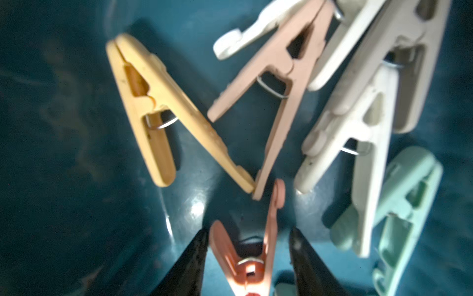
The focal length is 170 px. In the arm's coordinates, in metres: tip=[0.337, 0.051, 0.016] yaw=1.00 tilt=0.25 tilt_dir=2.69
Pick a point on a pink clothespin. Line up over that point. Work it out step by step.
Pink clothespin: pixel (248, 272)
Going straight down, the gripper lands at: (245, 239)
Error right in the picture: about 0.002 m
Error up in the picture: about -0.013 m
Picture right, in the arm's axes = (cos(yaw), sin(yaw)) = (cos(1.00), sin(1.00)) = (0.540, 0.841)
Picture up, in the arm's axes = (-sin(yaw), cos(yaw)) = (-0.841, 0.540)
Move = error right * picture right + error up * picture up = 0.002 * (0.540, 0.841) + (-0.013) * (-0.841, 0.540) = (0.012, -0.005) m
Goal = tip + move = (0.337, 0.051) + (0.012, -0.005) = (0.349, 0.046) m
Distance to move = sqrt(0.012^2 + (-0.005)^2) = 0.013 m
Lined up already (within 0.02 m)? 0.013 < 0.02, so yes
